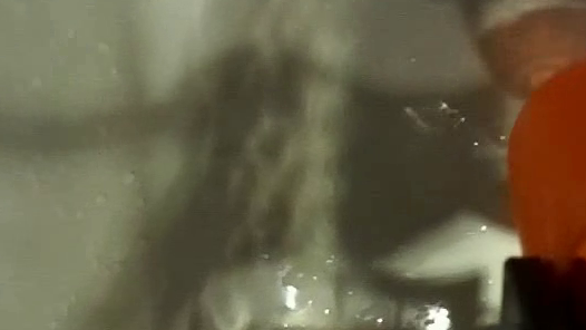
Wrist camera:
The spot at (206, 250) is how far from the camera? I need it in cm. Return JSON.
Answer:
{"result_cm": 31.2}
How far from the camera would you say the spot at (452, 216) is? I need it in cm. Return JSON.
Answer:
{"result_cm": 30.2}
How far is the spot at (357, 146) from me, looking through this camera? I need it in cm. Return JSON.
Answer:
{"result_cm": 29.9}
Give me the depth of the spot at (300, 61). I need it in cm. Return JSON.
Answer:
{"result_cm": 29.4}
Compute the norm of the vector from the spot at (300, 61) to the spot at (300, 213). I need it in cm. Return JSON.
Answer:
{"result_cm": 5.6}
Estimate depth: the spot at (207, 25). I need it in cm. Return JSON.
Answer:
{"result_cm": 29.1}
